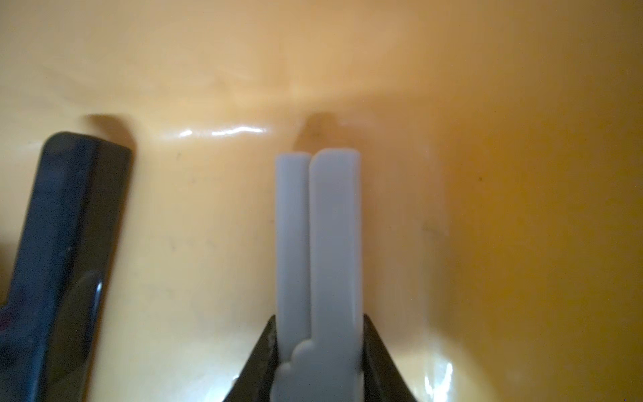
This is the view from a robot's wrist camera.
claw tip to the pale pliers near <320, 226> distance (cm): 4.9
